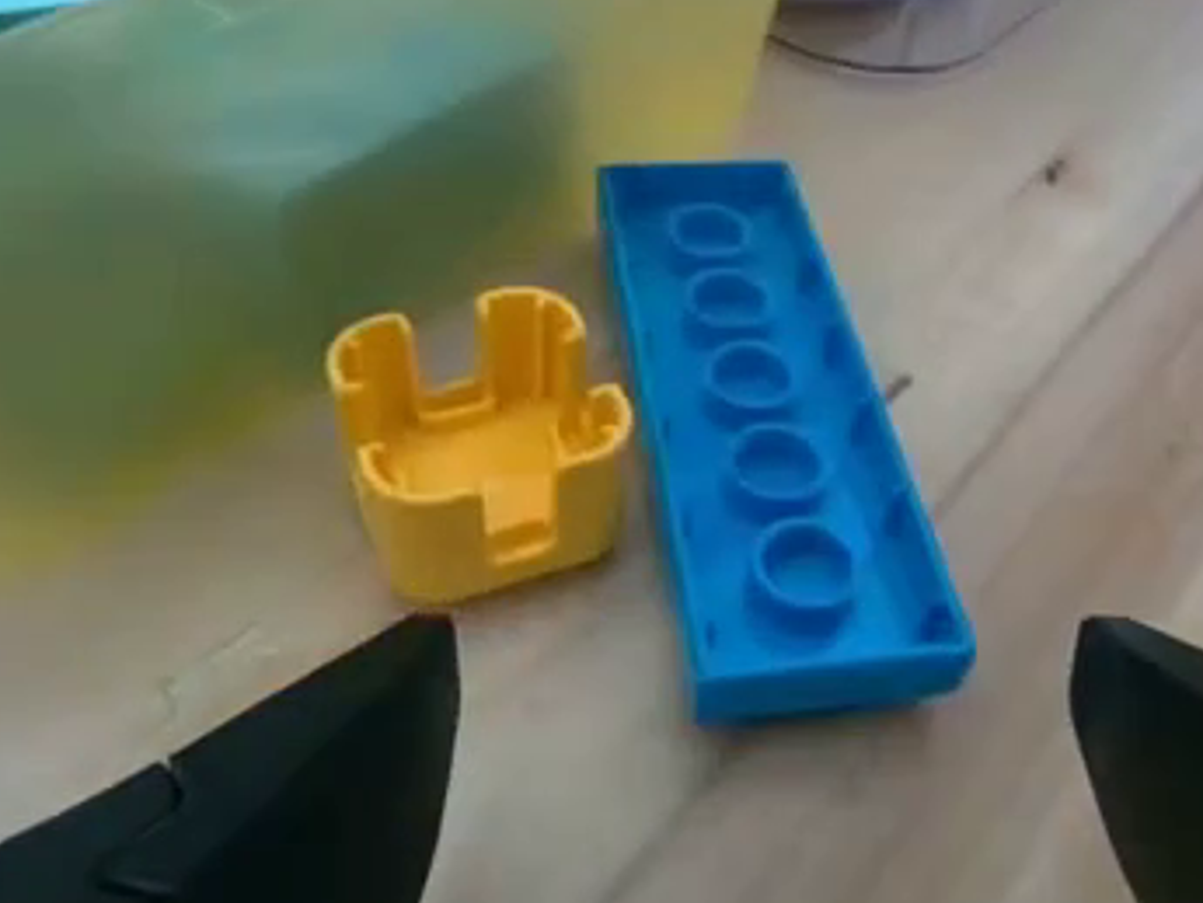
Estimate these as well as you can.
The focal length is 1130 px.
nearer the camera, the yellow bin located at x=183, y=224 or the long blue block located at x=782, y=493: the yellow bin
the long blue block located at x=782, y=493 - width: 3.3 cm
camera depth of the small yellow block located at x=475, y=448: 14.9 cm
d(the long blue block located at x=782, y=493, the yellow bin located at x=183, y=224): 7.8 cm
